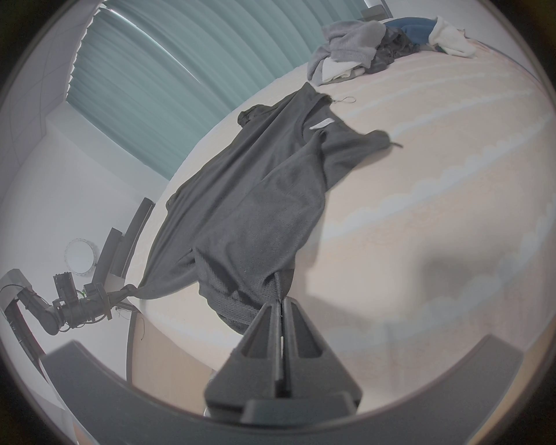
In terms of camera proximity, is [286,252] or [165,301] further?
[165,301]

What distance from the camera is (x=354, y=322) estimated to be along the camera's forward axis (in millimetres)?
73

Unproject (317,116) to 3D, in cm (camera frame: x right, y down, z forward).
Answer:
(6.1, -16.4, 19.7)

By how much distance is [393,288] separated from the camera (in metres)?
0.07

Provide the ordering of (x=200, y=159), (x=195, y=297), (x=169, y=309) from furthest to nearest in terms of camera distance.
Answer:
(x=200, y=159) > (x=169, y=309) > (x=195, y=297)

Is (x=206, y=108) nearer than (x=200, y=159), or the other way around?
(x=200, y=159)

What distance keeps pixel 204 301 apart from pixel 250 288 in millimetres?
85

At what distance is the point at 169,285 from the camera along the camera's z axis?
21.4cm

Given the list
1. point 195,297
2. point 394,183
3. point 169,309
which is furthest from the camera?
point 169,309

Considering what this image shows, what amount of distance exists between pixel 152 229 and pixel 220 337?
0.68 metres

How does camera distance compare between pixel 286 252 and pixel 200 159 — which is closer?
pixel 286 252

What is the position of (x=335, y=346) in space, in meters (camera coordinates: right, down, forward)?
(0.035, 0.074, 0.071)

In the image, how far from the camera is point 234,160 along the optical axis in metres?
0.28

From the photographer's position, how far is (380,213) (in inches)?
3.65

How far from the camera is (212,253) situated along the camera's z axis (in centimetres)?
15.9

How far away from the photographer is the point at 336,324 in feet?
0.25

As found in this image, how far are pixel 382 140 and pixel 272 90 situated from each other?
75.4cm

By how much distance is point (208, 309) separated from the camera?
147 mm

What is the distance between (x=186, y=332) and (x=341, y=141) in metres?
0.28

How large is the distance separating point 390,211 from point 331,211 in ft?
0.15

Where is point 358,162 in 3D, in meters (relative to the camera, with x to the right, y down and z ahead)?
(0.073, -0.054, 0.119)

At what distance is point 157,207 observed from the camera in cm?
76.3
